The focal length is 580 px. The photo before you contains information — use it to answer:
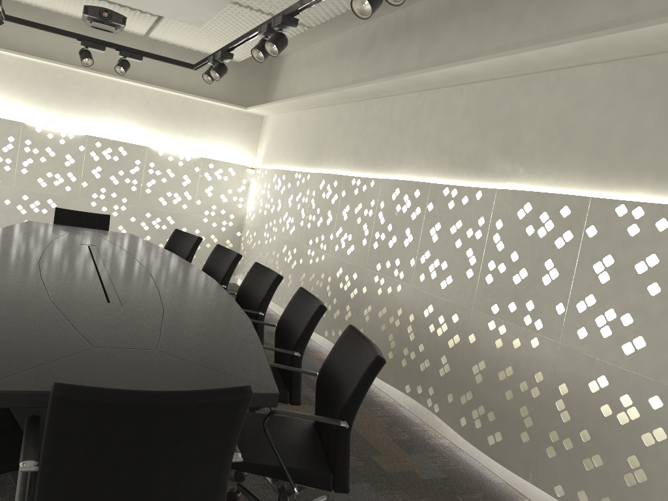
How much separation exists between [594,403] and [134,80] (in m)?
5.32

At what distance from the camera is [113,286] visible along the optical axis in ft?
8.41

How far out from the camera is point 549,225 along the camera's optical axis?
2.77m

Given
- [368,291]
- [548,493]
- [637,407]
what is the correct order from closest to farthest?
[637,407] → [548,493] → [368,291]

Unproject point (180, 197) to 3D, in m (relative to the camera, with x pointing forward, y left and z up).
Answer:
(6.42, 1.70, 0.59)

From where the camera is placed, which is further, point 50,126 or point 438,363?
point 50,126

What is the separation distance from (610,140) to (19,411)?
2638 millimetres

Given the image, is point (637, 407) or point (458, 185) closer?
point (637, 407)

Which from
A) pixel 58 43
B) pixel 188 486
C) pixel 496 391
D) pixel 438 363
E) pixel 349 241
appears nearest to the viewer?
pixel 188 486

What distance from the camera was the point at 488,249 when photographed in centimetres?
303

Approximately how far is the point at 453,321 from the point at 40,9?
516 cm

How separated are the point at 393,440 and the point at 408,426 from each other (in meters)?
0.26

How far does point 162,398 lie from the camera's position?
1.18 m

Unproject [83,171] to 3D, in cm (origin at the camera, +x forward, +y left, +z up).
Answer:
(597, 258, 82)

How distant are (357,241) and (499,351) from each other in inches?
64.3

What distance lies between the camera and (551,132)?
2.83 metres

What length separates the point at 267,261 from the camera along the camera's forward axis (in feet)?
19.5

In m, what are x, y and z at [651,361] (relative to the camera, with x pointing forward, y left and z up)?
(2.15, -1.18, -0.41)

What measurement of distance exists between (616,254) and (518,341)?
0.70m

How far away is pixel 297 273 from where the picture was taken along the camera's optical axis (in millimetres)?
5205

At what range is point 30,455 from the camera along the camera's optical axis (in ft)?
4.06

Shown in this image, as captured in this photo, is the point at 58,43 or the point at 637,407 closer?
the point at 637,407

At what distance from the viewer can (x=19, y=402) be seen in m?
1.30
